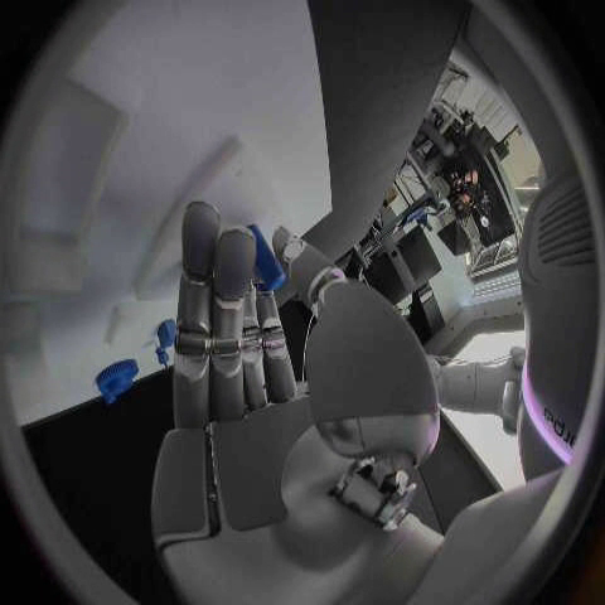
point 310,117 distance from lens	8.0 centimeters
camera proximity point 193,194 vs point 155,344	point 193,194
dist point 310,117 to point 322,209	11.8 centimeters
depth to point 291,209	15.5 centimeters
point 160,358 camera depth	16.3 centimeters
